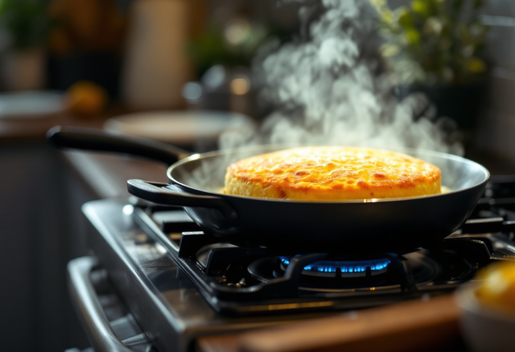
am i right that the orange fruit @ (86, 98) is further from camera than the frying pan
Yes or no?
Yes
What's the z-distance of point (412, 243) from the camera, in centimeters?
70.8cm
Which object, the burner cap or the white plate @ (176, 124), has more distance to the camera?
The white plate
